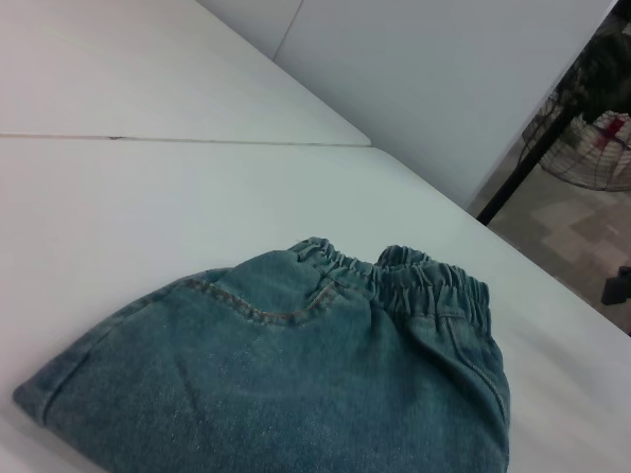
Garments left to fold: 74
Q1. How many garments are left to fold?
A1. 74 garments

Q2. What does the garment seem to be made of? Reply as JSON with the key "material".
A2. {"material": "denim"}

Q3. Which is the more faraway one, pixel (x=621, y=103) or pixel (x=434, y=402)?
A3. Pixel (x=621, y=103)

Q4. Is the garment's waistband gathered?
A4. Yes, the waistband is gathered.

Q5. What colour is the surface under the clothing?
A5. The surface is white.

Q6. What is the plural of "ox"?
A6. The plural of "ox" is "oxen".

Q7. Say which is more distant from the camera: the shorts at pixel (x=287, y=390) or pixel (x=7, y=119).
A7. Pixel (x=7, y=119)

